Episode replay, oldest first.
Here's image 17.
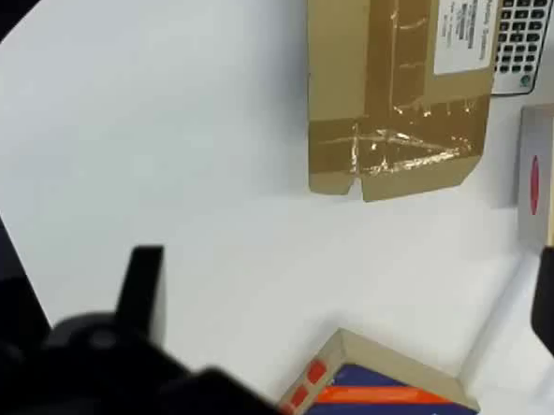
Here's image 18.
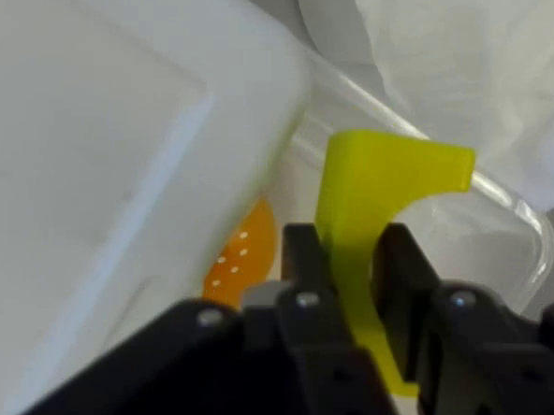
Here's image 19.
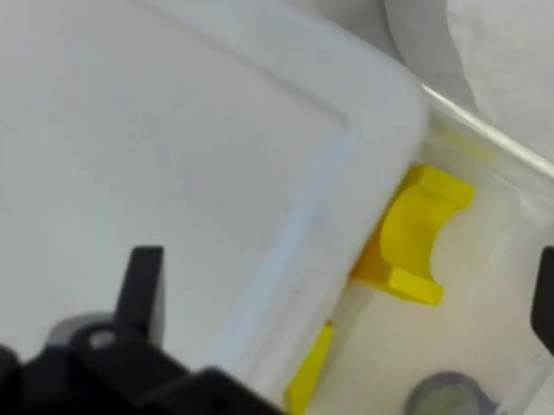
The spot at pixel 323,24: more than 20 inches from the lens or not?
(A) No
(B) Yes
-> A
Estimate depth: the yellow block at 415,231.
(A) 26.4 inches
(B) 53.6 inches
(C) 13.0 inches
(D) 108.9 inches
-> C
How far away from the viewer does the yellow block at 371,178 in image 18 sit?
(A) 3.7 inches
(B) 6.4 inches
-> B
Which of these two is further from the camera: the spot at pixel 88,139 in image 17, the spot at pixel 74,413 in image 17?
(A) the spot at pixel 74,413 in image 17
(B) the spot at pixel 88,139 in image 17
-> B
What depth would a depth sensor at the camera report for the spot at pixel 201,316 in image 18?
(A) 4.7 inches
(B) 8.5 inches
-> A
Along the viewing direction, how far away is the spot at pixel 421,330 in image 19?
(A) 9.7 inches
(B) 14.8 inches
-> B
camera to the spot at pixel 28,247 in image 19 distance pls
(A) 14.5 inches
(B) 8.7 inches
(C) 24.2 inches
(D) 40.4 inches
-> B
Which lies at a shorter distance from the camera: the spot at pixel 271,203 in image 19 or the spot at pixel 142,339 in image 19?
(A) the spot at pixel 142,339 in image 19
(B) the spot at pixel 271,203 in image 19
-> A
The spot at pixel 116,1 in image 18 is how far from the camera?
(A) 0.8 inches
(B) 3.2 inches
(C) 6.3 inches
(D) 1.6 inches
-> C
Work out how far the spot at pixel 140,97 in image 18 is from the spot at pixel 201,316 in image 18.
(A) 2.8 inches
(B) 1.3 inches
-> A
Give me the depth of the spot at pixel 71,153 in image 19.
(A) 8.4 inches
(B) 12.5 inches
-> A
